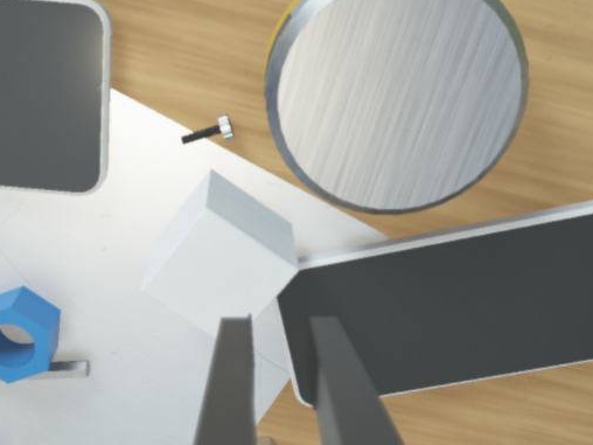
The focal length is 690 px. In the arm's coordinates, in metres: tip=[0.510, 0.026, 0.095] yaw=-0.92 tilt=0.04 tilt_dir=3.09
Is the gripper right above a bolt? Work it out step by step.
Bolt: pixel (210, 131)
Going straight down, the gripper lands at: (261, 128)
Gap right in the picture ≈ -0.019 m
Gap up in the picture ≈ 0.000 m
Picture right, in the arm's axes = (cos(yaw), sin(yaw)) = (cos(-0.92), sin(-0.92)) = (0.606, -0.796)
Picture up, in the arm's axes = (-sin(yaw), cos(yaw)) = (0.796, 0.606)
Move = gap right × picture right + gap up × picture up = -0.019 × (0.606, -0.796) + 0.000 × (0.796, 0.606) = (-0.012, 0.015) m
Goal = tip + move = (0.510, 0.026) + (-0.012, 0.015) = (0.498, 0.041) m
Distance to move = √((-0.012)² + 0.015²) = 0.019 m
Lined up (within 0.02 m)? 0.019 < 0.02, so yes
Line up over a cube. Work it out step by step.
Cube: pixel (221, 256)
Going straight down, the gripper lands at: (261, 128)
Gap right in the picture ≈ -0.013 m
Gap up in the picture ≈ -0.034 m
Picture right, in the arm's axes = (cos(yaw), sin(yaw)) = (cos(-0.92), sin(-0.92)) = (0.606, -0.796)
Picture up, in the arm's axes = (-sin(yaw), cos(yaw)) = (0.796, 0.606)
Move = gap right × picture right + gap up × picture up = -0.013 × (0.606, -0.796) + (-0.034) × (0.796, 0.606) = (-0.035, -0.010) m
Goal = tip + move = (0.510, 0.026) + (-0.035, -0.010) = (0.475, 0.016) m
Distance to move = √((-0.035)² + (-0.010)²) = 0.036 m
Lined up already (within 0.02 m)? 0.036 ≥ 0.02, so no
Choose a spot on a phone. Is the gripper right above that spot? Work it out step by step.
Phone: pixel (478, 298)
Going straight down, the gripper lands at: (261, 128)
Gap right in the picture ≈ 0.088 m
Gap up in the picture ≈ -0.067 m
Picture right, in the arm's axes = (cos(yaw), sin(yaw)) = (cos(-0.92), sin(-0.92)) = (0.606, -0.796)
Picture up, in the arm's axes = (-sin(yaw), cos(yaw)) = (0.796, 0.606)
Move = gap right × picture right + gap up × picture up = 0.088 × (0.606, -0.796) + (-0.067) × (0.796, 0.606) = (0.000, -0.111) m
Goal = tip + move = (0.510, 0.026) + (0.000, -0.111) = (0.510, -0.085) m
Distance to move = √(0.000² + (-0.111)²) = 0.111 m
Lined up (within 0.02 m)? 0.111 ≥ 0.02, so no
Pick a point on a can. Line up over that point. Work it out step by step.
Can: pixel (395, 84)
Going straight down, the gripper lands at: (261, 128)
Gap right in the picture ≈ 0.041 m
Gap up in the picture ≈ 0.026 m
Picture right, in the arm's axes = (cos(yaw), sin(yaw)) = (cos(-0.92), sin(-0.92)) = (0.606, -0.796)
Picture up, in the arm's axes = (-sin(yaw), cos(yaw)) = (0.796, 0.606)
Move = gap right × picture right + gap up × picture up = 0.041 × (0.606, -0.796) + 0.026 × (0.796, 0.606) = (0.046, -0.017) m
Goal = tip + move = (0.510, 0.026) + (0.046, -0.017) = (0.556, 0.009) m
Distance to move = √(0.046² + (-0.017)²) = 0.049 m
Lined up already (within 0.02 m)? 0.049 ≥ 0.02, so no
